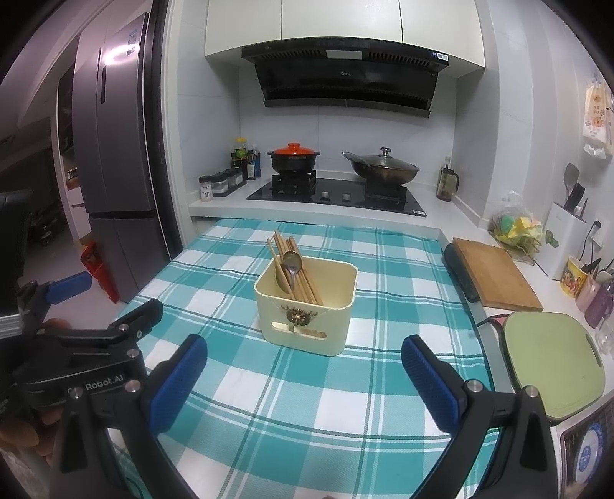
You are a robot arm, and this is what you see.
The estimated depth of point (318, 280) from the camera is 46.4 centimeters.
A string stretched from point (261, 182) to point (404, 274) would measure 91.6 centimeters.
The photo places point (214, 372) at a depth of 36.4 centimeters.
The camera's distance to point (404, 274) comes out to 60.2 centimeters.
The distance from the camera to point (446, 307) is 49.1 centimeters.
